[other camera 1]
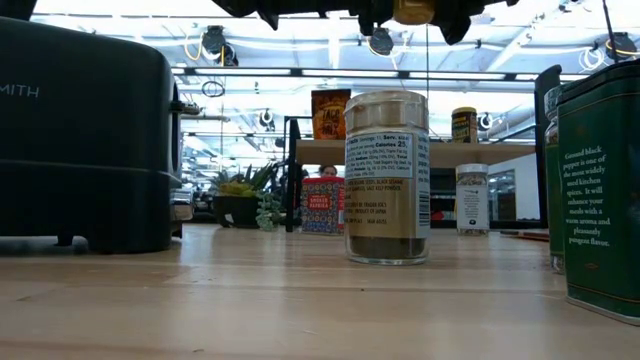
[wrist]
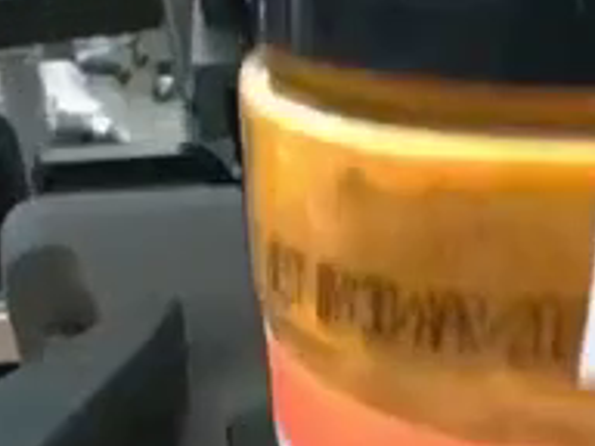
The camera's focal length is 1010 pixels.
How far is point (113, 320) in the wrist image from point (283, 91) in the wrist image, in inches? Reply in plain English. The distance is about 1.6 in.
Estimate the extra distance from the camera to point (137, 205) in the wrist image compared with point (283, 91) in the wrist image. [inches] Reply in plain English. 2.0 in more distance.
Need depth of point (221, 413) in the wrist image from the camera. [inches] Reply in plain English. 4.2 in, roughly.
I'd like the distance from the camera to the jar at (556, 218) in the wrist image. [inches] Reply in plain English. I'd estimate 2.1 in.
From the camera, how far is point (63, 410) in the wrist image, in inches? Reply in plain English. It's about 3.0 in away.
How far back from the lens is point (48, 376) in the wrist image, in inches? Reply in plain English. Roughly 3.3 in.
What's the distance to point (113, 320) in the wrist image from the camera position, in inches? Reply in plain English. Its depth is about 3.8 in.
